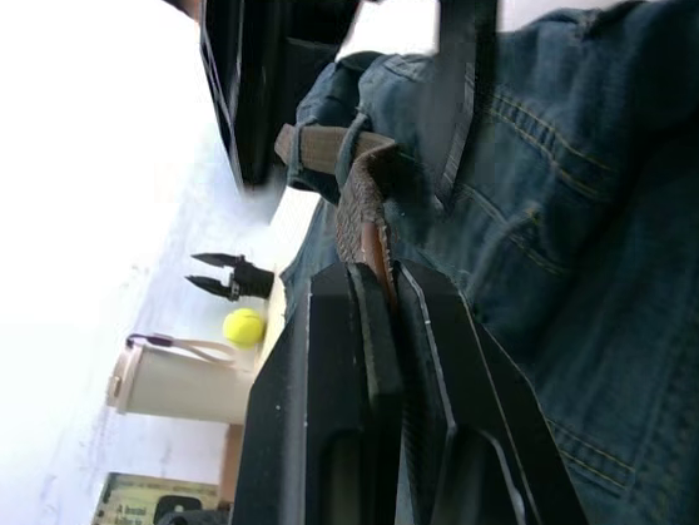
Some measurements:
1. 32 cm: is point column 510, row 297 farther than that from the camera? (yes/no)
no
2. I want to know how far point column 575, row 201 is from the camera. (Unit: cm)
15.6 cm
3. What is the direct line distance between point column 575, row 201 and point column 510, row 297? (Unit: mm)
40 mm
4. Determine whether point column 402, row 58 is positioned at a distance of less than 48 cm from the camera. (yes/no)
yes
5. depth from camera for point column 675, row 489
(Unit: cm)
11.6 cm
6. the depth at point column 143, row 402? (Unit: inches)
23.3 in
